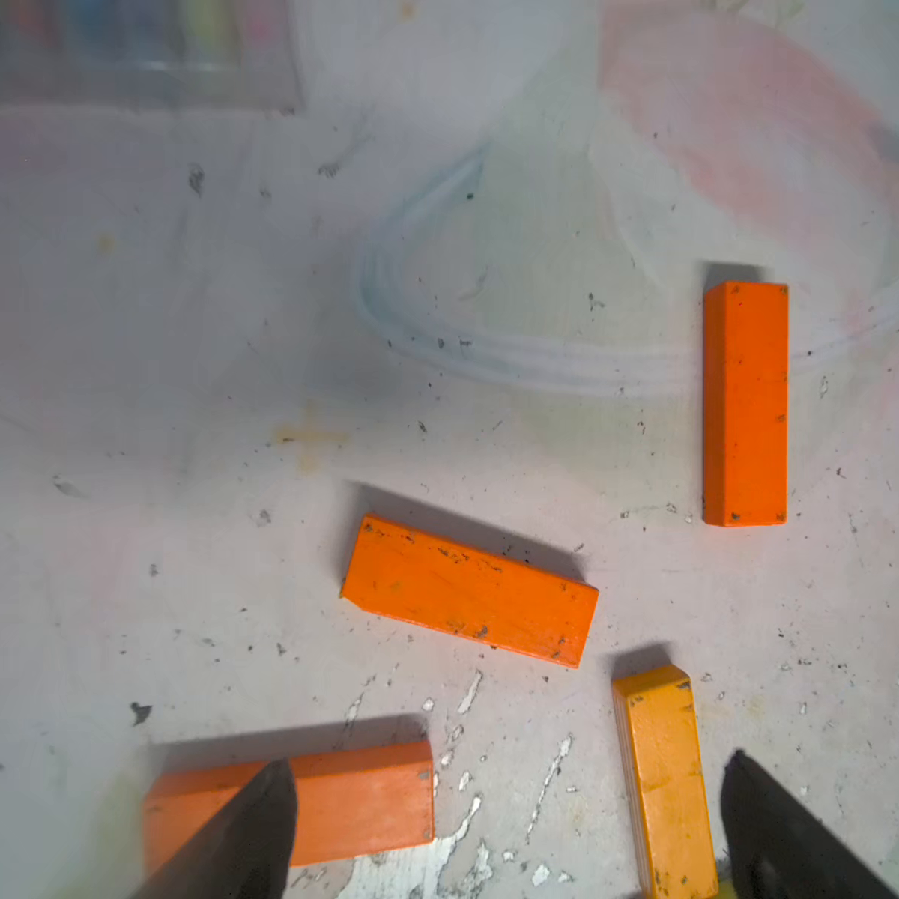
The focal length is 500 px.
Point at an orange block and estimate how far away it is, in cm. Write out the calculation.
Position in the image: (440, 585)
Edges: (352, 557), (587, 633)
Span in the image = sqrt((587 - 352)^2 + (633 - 557)^2) = 247 px
Real span: about 8.8 cm
Depth = focal length * real span / span in the image = 500 * 8.8 / 247 = 17.8 cm
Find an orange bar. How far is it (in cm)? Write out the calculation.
Position in the image: (655, 713)
Edges: (628, 790), (703, 780)
Span in the image = sqrt((703 - 628)^2 + (790 - 780)^2) = 76 px
Real span: about 3.0 cm
Depth = focal length * real span / span in the image = 500 * 3.0 / 76 = 19.7 cm
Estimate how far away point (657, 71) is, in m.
0.20
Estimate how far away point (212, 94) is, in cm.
15.9
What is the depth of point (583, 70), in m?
0.19
